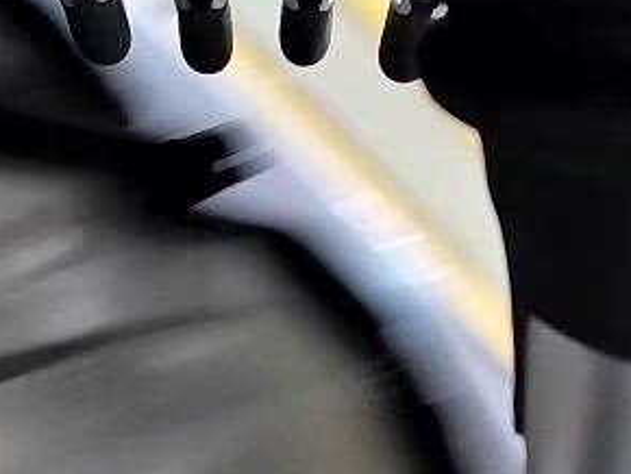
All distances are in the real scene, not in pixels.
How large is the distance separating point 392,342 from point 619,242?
20.4cm

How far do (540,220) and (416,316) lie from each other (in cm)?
21.7

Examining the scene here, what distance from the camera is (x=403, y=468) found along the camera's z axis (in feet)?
0.744

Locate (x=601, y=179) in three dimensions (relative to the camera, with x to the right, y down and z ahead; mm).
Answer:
(23, -5, 59)

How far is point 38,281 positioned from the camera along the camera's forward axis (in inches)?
7.39

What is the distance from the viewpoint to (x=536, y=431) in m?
0.079

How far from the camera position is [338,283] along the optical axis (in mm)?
264

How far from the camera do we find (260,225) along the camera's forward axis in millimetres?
260

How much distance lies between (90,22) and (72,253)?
0.076 meters

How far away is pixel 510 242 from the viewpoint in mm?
72

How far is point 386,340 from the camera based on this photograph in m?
0.260

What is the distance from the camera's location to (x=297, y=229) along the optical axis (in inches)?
10.68

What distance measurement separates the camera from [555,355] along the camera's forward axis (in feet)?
0.234

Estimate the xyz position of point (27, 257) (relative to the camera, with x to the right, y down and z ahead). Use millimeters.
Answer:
(-84, 6, 190)

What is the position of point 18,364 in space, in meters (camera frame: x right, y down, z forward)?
(-0.077, 0.033, 0.170)
